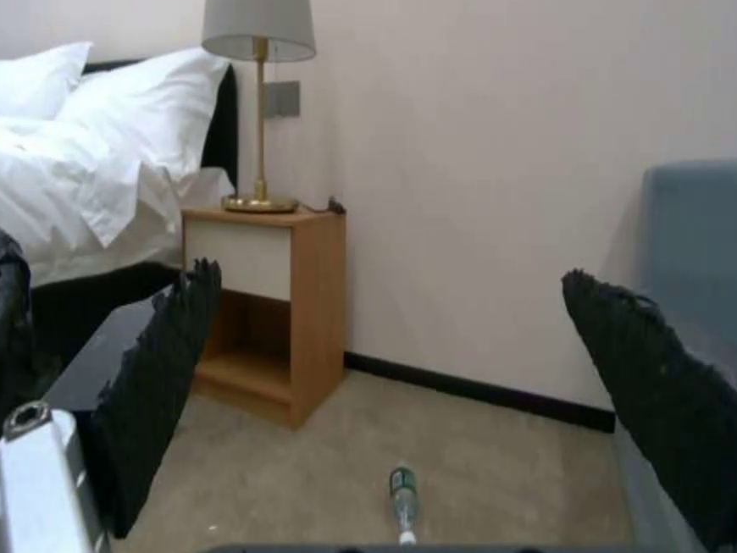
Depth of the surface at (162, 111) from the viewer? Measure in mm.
roughly 1333 millimeters
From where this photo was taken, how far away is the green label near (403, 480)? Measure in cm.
roughly 88.3 centimeters
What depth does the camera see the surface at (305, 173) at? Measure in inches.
roughly 58.4 inches
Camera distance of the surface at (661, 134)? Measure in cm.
roughly 107.0 centimeters
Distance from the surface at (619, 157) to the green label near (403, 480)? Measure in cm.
roughly 84.8 centimeters
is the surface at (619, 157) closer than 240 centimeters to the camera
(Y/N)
Y
